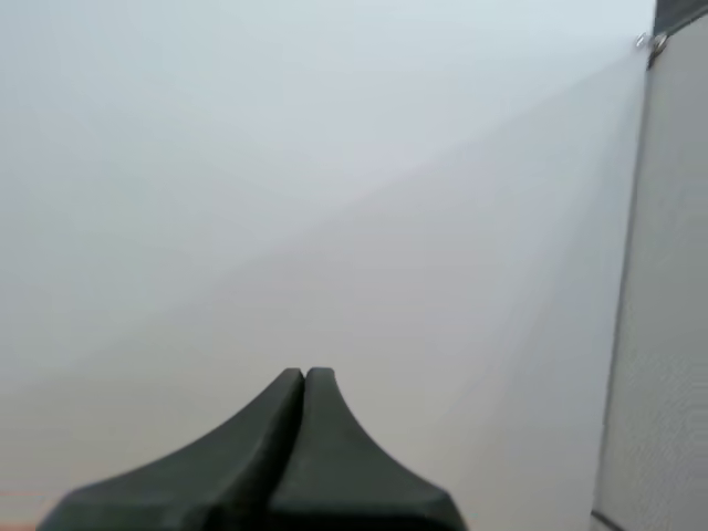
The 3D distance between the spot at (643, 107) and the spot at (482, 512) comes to 53.6 centimeters.
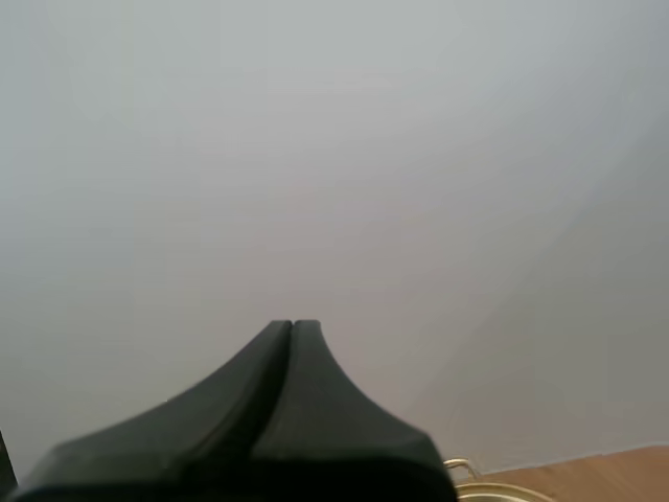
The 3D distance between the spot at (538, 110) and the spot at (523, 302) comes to 22.8 centimeters.
